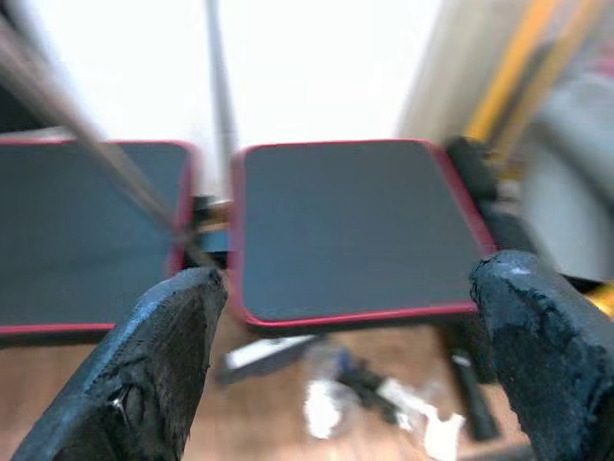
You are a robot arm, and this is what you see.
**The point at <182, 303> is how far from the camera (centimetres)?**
around 7.9 cm

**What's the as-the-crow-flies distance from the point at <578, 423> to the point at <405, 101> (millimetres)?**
around 942 mm

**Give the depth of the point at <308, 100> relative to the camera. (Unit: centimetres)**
around 85.0 cm

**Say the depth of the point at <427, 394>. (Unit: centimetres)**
around 72.5 cm

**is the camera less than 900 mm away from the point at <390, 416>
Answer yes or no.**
yes

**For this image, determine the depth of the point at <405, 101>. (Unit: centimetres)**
around 92.6 cm

